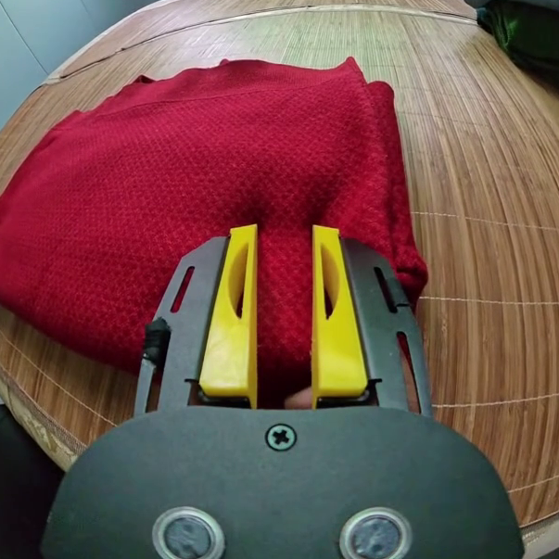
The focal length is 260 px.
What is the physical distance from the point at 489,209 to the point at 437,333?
13.4 centimetres

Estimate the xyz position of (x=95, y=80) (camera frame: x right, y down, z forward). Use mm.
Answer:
(-538, -542, 478)

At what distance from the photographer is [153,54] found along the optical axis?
1.456 feet

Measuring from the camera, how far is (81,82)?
509 millimetres

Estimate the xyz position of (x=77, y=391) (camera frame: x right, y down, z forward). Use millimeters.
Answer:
(-194, 116, 195)

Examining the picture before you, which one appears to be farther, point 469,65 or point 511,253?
point 469,65

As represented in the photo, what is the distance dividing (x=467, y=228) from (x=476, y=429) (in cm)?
16.4

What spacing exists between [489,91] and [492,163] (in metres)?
0.174

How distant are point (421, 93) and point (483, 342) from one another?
1.019 feet

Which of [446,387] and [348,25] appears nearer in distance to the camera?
[446,387]

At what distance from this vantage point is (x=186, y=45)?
1.375ft

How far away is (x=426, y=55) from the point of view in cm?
28.1

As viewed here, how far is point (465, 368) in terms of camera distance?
6.05 inches

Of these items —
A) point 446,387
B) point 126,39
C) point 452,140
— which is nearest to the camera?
point 446,387

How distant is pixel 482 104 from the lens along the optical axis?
23.1 centimetres

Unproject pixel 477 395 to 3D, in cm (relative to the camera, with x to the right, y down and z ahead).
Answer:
(14.1, 8.9, 14.5)

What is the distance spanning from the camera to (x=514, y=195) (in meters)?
0.186

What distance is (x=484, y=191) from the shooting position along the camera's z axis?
195 mm

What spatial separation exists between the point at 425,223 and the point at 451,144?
12.0 cm

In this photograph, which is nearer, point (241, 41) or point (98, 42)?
point (241, 41)

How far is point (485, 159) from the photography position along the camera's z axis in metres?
0.206

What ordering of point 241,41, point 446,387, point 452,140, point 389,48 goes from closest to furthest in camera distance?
1. point 446,387
2. point 452,140
3. point 389,48
4. point 241,41

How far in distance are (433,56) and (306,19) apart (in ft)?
0.998
